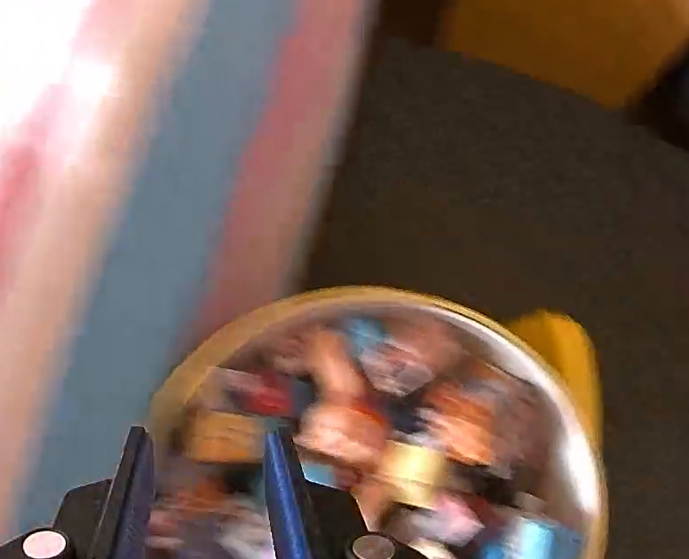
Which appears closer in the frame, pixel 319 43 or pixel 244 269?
pixel 244 269

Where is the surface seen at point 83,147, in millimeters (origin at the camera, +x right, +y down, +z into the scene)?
(-106, -57, 206)

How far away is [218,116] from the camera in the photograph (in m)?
0.26

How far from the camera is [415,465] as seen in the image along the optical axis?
233mm

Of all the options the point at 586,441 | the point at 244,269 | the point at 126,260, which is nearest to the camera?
the point at 126,260

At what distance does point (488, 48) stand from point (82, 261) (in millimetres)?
765

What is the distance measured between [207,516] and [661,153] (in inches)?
35.30

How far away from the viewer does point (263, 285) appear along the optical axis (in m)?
0.36

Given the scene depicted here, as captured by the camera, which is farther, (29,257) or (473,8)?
(473,8)

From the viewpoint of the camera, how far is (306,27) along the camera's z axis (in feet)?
1.07

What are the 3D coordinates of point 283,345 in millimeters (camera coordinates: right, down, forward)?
(-30, 33, 269)

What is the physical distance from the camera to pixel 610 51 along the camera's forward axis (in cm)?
70.3

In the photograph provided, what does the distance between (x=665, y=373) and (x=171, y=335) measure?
0.79 m

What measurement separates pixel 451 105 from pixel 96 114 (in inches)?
26.51

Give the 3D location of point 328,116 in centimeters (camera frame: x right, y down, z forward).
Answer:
(-0.9, -13.4, 44.4)

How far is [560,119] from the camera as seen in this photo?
802 mm

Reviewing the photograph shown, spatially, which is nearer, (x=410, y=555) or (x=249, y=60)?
(x=410, y=555)

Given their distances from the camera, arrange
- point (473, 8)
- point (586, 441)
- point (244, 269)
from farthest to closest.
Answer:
point (473, 8) > point (244, 269) > point (586, 441)

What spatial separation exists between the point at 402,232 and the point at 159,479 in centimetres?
56.5

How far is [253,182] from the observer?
298 millimetres

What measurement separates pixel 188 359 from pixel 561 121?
0.76 meters

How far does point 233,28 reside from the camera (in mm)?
259

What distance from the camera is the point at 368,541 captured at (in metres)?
0.08
